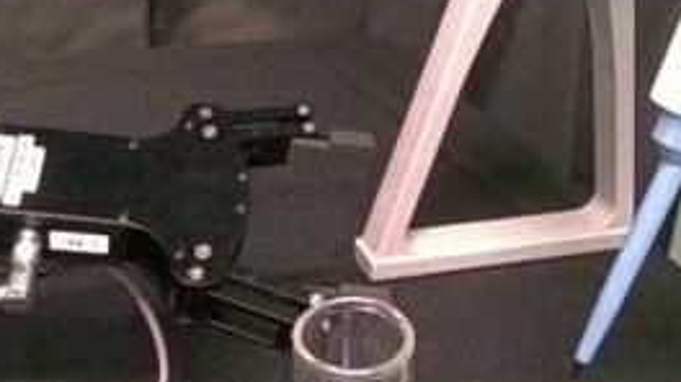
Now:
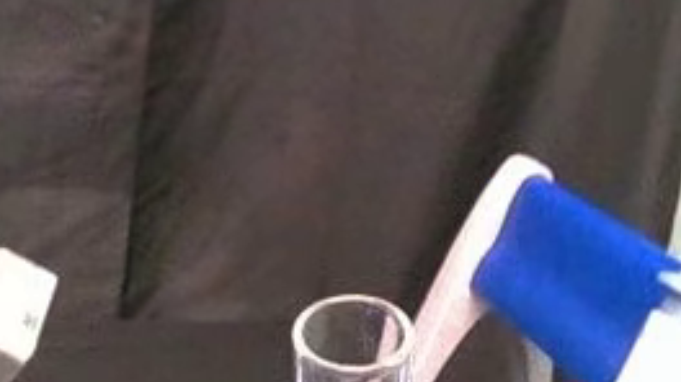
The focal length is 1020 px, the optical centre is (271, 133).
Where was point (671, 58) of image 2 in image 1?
out of view
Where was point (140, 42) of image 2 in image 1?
out of view
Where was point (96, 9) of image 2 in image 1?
out of view
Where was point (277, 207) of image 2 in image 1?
out of view
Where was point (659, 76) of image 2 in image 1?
out of view
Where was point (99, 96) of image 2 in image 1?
out of view
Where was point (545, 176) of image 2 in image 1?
out of view
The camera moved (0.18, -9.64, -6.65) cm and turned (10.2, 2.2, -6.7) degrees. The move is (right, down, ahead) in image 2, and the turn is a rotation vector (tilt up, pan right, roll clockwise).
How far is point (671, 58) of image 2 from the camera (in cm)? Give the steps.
In image 1: out of view, so can't triangulate
Estimated depth: about 88.7 cm
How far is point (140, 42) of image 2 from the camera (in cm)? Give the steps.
In image 1: out of view, so can't triangulate
Estimated depth: about 81.0 cm
